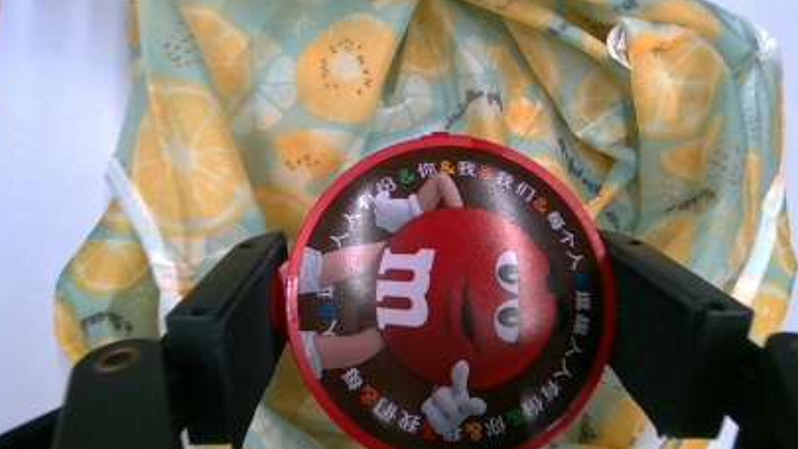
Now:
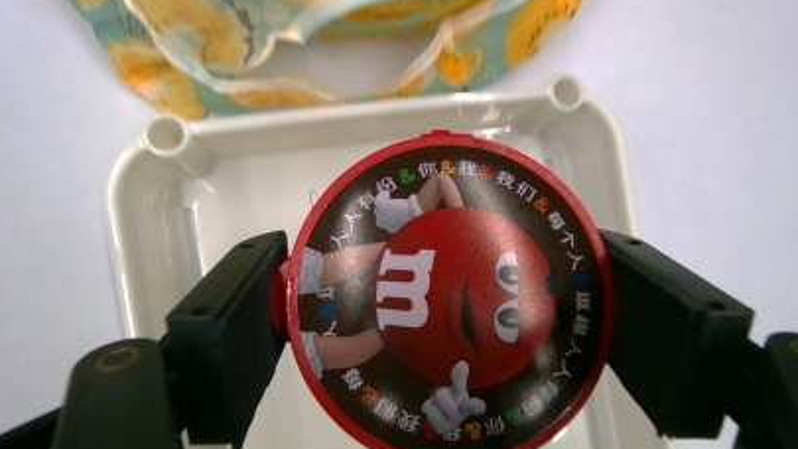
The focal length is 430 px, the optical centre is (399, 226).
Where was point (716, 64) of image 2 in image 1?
out of view
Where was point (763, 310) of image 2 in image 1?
out of view
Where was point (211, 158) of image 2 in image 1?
out of view
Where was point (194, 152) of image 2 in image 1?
out of view
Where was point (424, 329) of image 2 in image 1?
moved
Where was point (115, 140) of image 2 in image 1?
out of view
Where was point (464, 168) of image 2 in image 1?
moved
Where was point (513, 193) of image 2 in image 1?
moved
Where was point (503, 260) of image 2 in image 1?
moved
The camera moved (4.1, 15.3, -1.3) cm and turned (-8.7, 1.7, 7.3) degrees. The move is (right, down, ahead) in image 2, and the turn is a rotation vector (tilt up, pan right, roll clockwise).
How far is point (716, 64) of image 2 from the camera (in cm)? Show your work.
Match in image 1: out of view, so can't triangulate
Depth ~ 24.1 cm
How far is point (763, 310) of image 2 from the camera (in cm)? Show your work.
Match in image 1: out of view, so can't triangulate
Depth ~ 23.9 cm
